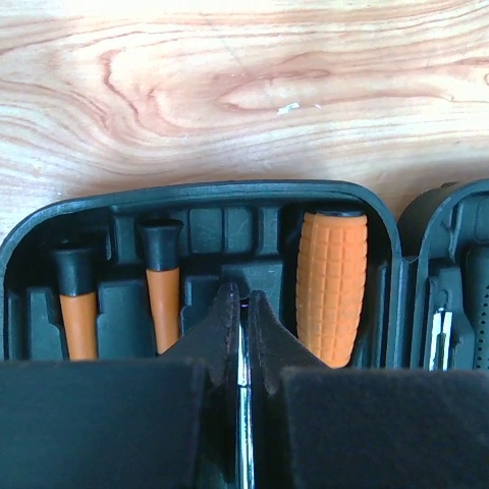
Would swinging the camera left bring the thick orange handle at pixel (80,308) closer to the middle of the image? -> yes
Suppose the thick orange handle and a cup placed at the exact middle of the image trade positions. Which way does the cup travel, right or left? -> left
